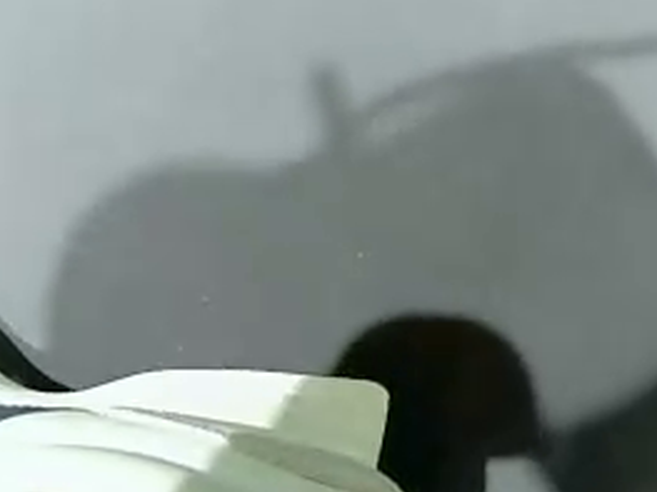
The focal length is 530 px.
Range to pixel (463, 88)? A rough figure will do.
=> 179 mm.
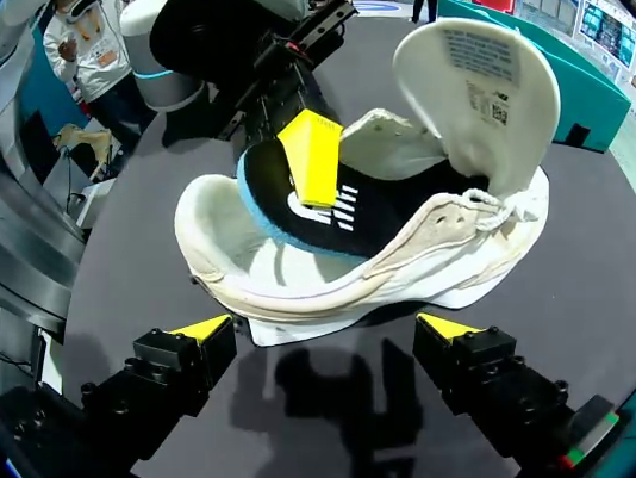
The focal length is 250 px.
Range to the shoe at (413, 265)? A rough figure will do.
=> 104 mm.
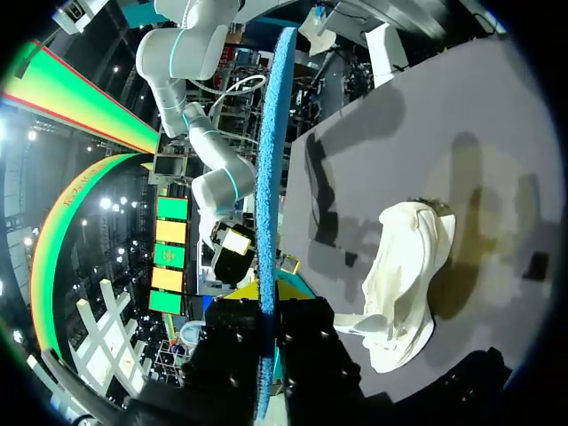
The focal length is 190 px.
Range to pixel (132, 257)? A rough figure will do.
=> 5287 mm.
